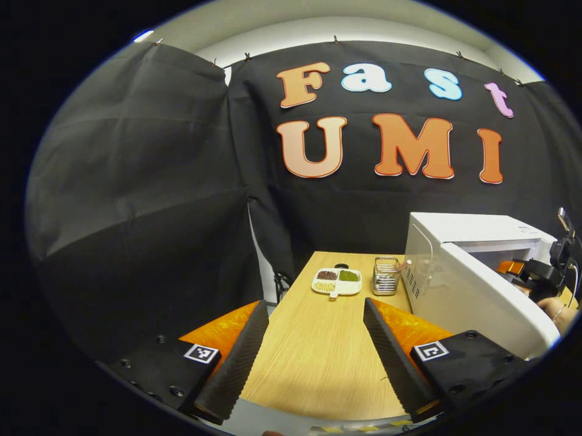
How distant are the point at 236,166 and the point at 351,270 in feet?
2.746

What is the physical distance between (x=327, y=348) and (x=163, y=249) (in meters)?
0.609

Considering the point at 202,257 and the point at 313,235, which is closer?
the point at 202,257

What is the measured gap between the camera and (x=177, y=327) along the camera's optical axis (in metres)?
0.548

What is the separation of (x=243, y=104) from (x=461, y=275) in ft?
4.121

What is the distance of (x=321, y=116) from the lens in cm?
78.0

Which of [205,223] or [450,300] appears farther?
[205,223]

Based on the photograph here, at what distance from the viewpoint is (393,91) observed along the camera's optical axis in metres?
0.614

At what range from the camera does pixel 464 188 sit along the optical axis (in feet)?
1.977

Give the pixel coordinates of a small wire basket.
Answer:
[386,275]

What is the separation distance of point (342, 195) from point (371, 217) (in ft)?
0.571

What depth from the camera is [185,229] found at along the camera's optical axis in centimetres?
67.1

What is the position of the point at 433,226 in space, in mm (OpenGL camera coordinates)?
(340, -20, -374)

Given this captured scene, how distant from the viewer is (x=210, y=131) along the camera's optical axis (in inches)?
32.52

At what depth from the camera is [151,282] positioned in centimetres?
50.0

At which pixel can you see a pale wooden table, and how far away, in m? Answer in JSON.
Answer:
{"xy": [317, 339], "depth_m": 0.365}

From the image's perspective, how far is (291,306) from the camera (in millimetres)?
503

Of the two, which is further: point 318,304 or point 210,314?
point 210,314

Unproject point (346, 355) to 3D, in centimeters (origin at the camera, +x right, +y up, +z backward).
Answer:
(10.8, -33.2, -30.1)
